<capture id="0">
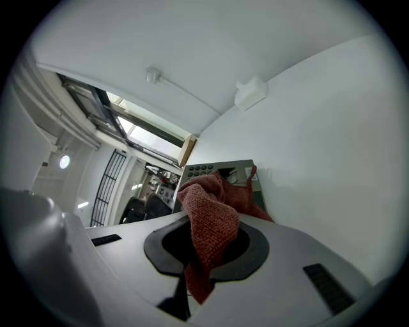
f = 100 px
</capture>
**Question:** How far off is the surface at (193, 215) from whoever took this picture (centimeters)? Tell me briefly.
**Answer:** Roughly 7 centimeters from the viewpoint.

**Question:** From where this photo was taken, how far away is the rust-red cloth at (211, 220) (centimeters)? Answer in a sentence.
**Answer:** It's about 7 centimeters away.

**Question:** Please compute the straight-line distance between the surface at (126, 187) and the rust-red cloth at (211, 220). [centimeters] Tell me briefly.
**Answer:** approx 501 centimeters

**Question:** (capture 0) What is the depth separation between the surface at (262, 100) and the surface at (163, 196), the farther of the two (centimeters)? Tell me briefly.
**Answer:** by 307 centimeters

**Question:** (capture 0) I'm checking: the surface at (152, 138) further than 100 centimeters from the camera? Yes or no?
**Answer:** yes

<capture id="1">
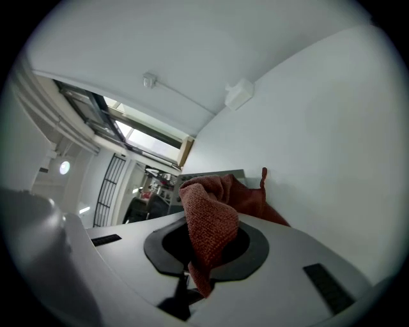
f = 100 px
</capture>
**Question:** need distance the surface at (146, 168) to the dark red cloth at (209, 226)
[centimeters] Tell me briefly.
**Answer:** roughly 399 centimeters

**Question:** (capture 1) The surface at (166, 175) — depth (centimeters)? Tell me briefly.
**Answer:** Around 339 centimeters.

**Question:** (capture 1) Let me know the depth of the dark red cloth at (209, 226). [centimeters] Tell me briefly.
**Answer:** 6 centimeters, roughly.

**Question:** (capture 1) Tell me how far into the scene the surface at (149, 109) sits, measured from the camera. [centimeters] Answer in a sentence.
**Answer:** I'd say 68 centimeters.

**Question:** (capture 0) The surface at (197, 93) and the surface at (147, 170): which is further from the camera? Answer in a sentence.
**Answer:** That's the surface at (147, 170).

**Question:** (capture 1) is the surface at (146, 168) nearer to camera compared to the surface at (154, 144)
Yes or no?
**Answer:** no

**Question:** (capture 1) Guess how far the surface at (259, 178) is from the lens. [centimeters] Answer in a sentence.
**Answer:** I'd say 16 centimeters.

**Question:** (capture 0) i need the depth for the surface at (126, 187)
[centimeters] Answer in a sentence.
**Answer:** Its depth is about 346 centimeters.

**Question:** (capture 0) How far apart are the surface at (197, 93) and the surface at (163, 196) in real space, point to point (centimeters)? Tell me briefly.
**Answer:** Estimated: 362 centimeters.

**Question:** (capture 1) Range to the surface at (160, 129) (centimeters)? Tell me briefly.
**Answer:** Roughly 156 centimeters from the viewpoint.

